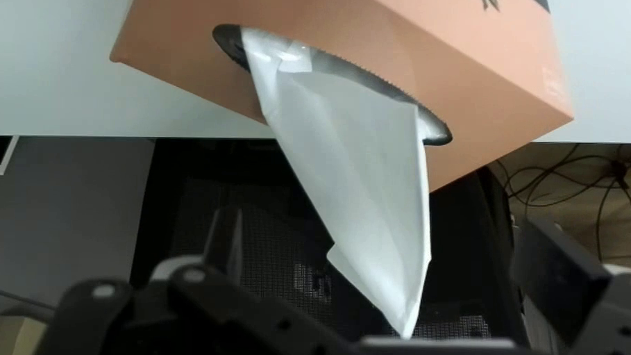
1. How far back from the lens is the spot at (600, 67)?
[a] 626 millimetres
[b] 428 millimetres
[b] 428 millimetres
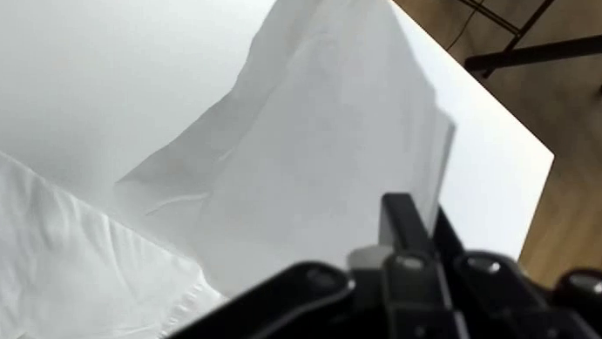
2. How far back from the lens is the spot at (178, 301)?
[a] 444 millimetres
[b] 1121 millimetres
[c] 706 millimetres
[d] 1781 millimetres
[a] 444 millimetres
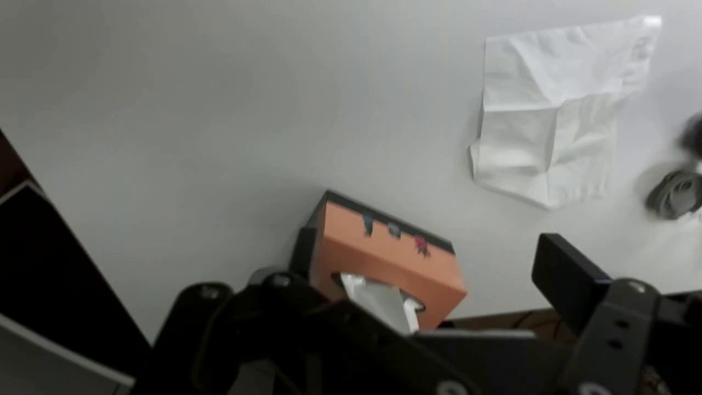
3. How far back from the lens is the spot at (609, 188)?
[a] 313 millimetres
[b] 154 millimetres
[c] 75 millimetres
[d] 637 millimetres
[d] 637 millimetres
